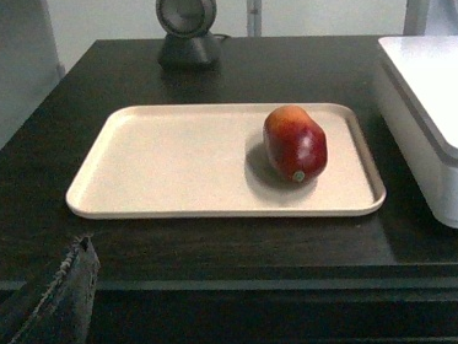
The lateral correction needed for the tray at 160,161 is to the left.
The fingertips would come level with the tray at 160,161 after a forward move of 38 cm.
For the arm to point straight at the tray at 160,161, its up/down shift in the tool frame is 21 cm down.
